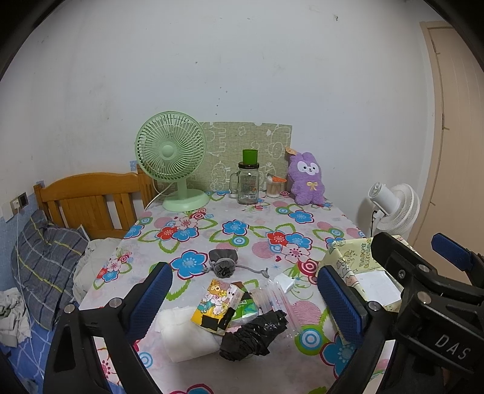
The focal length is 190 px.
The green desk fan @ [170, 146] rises 300 millimetres from the tabletop.
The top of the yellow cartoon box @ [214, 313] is 67 millimetres above the tabletop.
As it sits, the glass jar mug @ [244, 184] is 131 millimetres tall.
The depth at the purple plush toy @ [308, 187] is 644 millimetres.
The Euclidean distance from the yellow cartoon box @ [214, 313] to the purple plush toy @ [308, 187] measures 549 millimetres.
